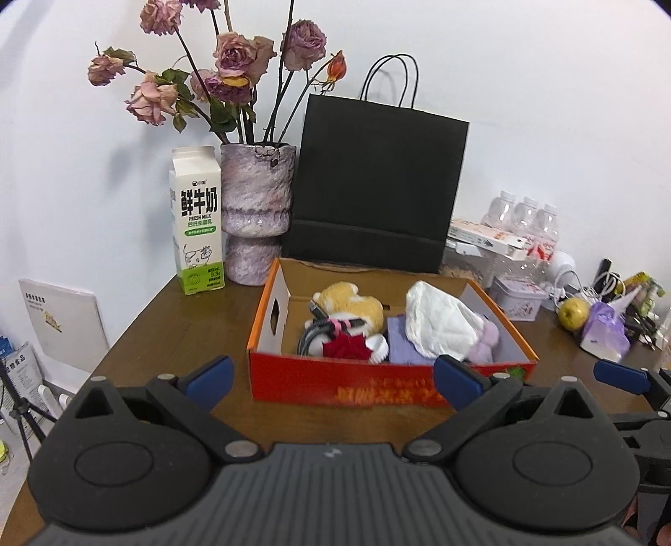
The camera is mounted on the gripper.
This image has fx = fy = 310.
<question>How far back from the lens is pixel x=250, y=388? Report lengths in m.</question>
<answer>0.325 m.</answer>
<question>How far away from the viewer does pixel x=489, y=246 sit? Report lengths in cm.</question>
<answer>48.0 cm.</answer>
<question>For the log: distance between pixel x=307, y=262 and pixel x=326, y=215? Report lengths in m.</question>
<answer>0.080 m.</answer>
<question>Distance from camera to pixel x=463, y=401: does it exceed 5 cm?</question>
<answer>Yes.</answer>
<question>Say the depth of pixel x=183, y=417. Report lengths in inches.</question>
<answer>2.7 in.</answer>
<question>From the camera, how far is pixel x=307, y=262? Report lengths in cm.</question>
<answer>48.5 cm.</answer>
